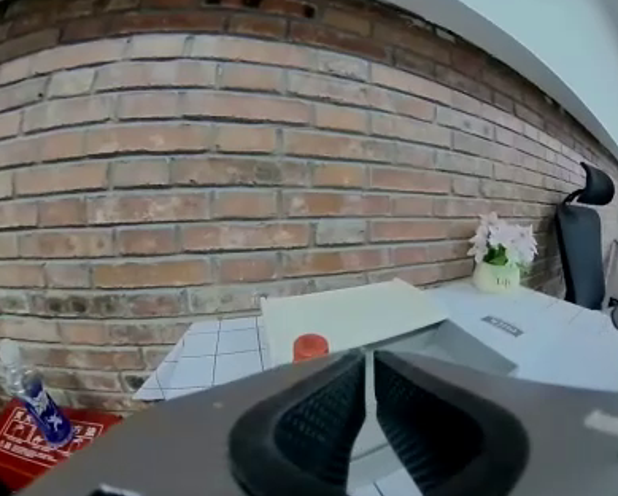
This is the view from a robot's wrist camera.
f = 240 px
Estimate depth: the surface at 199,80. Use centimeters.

Around 37.4 cm.

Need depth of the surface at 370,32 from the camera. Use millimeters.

The camera is 408 mm from the surface at 370,32.

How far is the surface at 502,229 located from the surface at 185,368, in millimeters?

Best guess: 656 mm.

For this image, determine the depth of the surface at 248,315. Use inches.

It's 18.8 in away.

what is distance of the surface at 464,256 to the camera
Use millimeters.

Close to 586 mm.

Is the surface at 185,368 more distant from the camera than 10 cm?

Yes

